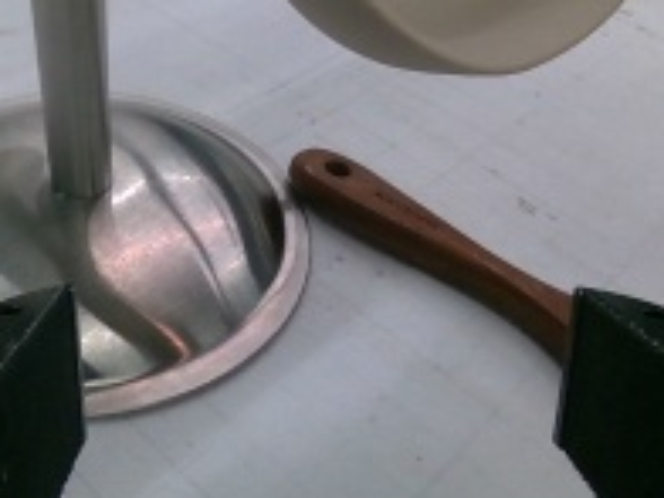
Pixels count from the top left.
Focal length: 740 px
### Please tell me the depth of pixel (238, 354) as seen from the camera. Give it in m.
Somewhere near 0.210 meters.

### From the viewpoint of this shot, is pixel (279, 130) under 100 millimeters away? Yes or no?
No

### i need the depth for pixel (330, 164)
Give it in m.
Estimated at 0.264 meters.

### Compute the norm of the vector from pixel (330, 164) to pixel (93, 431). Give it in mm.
Roughly 127 millimeters in a straight line.

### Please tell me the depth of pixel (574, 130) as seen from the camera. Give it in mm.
Roughly 334 millimeters from the viewpoint.

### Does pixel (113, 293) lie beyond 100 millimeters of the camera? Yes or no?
Yes

